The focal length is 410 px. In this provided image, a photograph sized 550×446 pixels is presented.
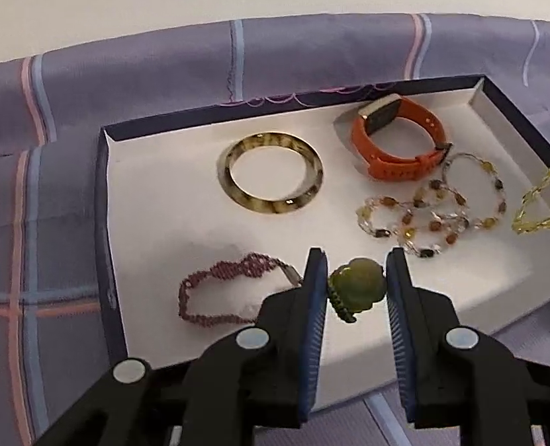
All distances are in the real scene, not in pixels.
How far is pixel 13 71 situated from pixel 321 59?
0.839ft

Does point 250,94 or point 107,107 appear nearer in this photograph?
point 107,107

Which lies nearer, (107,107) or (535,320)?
(535,320)

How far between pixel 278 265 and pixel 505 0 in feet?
1.208

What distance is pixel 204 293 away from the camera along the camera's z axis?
0.207m

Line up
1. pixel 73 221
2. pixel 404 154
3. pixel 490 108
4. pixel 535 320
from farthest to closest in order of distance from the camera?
pixel 490 108 > pixel 404 154 > pixel 73 221 > pixel 535 320

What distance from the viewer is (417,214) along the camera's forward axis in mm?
239

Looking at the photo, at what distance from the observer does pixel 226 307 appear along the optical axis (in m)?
0.204

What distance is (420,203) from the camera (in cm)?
24.0

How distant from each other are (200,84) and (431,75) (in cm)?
22.4

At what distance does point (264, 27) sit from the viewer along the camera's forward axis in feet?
0.966

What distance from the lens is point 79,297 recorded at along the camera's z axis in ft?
0.668

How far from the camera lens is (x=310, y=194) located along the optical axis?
24.1cm

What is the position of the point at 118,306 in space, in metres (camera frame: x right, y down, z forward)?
(-0.076, 0.041, 0.182)

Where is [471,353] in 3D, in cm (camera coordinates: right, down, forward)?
(3.8, 2.8, 7.2)

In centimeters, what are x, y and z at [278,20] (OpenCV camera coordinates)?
(-0.1, -16.1, 29.8)

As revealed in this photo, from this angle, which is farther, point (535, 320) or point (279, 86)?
point (279, 86)

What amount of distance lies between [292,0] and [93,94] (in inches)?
6.89

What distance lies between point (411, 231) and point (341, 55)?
173 mm

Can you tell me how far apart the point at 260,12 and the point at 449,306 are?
0.925 ft

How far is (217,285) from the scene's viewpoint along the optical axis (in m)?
0.210

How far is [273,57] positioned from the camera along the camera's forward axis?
305 mm

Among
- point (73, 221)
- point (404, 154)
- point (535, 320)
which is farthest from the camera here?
point (404, 154)
